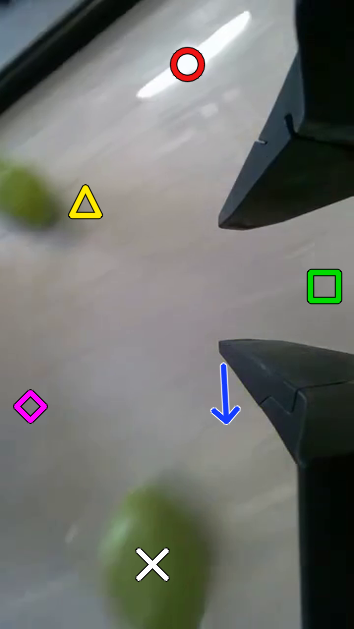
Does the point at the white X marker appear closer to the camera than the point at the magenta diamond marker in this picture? yes
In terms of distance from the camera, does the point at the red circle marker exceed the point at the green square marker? yes
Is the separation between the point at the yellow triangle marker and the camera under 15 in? yes
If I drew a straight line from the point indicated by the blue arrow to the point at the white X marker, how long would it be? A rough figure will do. 3 in
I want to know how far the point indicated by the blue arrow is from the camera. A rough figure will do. 7 in
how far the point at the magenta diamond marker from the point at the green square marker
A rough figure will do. 8 in
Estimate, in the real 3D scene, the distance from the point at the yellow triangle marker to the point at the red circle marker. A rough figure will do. 5 in
